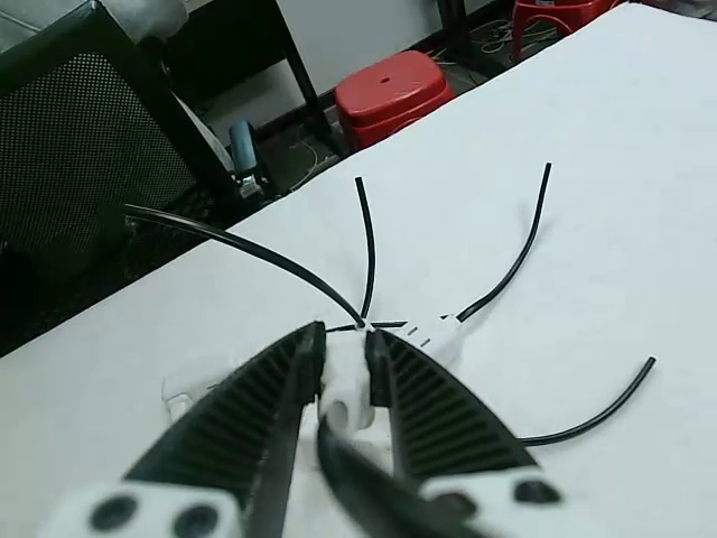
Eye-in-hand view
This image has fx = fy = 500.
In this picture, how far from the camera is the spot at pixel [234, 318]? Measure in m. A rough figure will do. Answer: 0.38
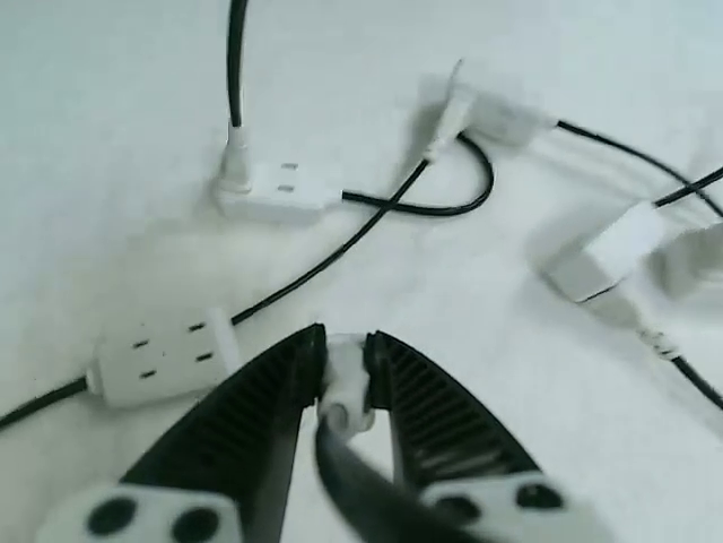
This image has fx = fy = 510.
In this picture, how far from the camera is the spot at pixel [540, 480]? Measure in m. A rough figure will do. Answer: 0.08
